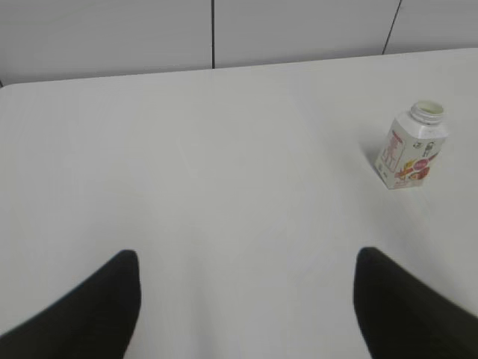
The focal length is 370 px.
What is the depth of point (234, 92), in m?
0.682
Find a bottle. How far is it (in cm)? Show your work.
Location: (413, 146)
Opposite edges: (391, 188), (432, 102)
Size in pixels = sqrt((432 - 391)**2 + (188 - 102)**2) = 95 px
Physical size ~ 12.4 cm
Distance from the camera = focal length * physical size / size in pixels = 370 * 12.4 / 95 = 48.3 cm
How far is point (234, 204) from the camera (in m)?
0.489
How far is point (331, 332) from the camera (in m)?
0.371
